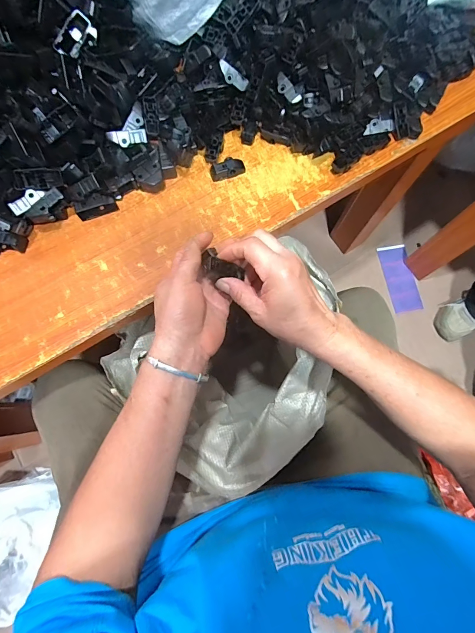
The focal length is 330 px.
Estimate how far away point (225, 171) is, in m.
0.430
